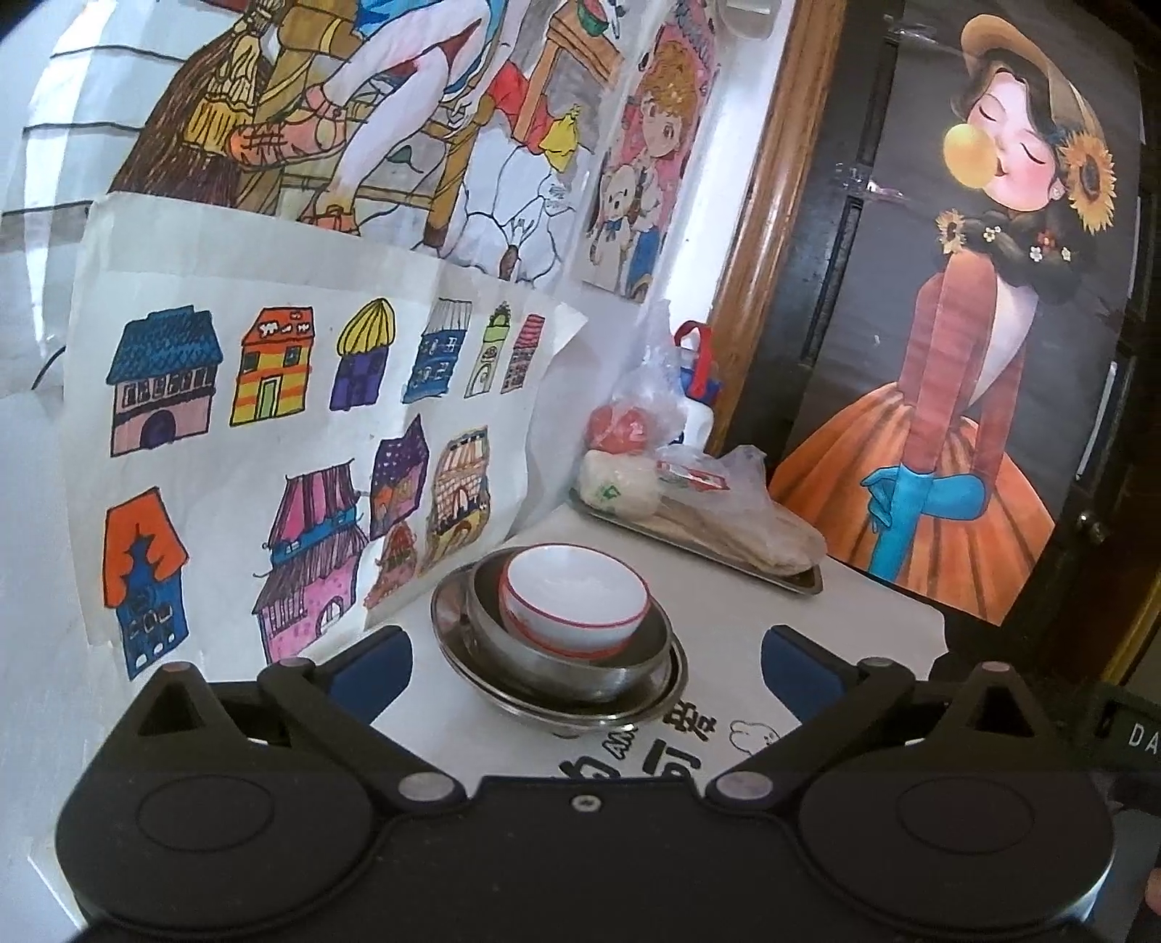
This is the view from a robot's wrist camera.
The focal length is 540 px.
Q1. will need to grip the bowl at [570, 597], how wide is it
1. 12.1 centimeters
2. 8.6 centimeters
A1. 2.

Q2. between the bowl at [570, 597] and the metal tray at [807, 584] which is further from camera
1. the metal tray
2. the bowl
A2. 1.

